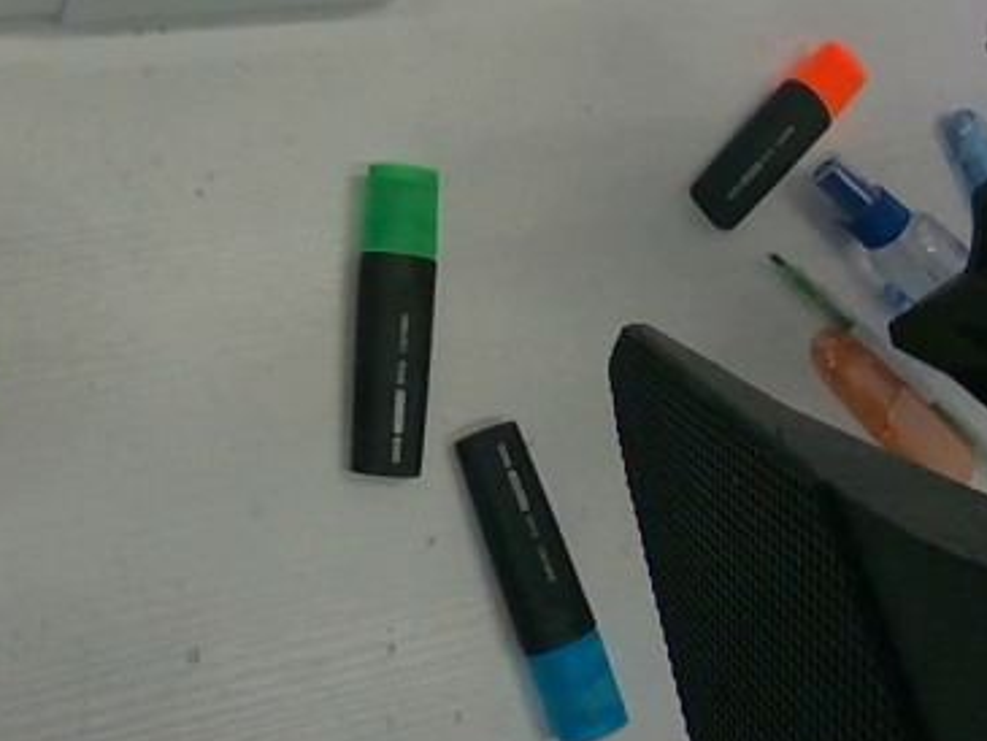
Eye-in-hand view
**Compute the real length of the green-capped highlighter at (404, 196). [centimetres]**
Around 10.3 centimetres

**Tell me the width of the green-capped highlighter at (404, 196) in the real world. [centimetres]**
Around 2.5 centimetres

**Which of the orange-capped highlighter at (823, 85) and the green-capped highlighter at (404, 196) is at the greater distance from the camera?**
The orange-capped highlighter

